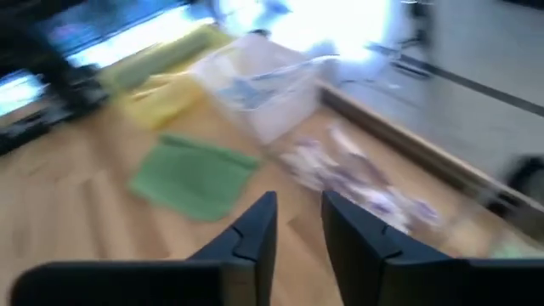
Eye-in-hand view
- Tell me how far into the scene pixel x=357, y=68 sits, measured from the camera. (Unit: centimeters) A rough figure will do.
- 191 cm
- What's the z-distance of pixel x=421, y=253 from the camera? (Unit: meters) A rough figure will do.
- 0.06 m
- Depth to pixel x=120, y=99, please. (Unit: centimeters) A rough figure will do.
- 51 cm
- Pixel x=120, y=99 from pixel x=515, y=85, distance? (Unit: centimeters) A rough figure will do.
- 193 cm
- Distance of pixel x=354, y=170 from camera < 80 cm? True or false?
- true
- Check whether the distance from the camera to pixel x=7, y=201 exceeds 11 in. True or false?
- true
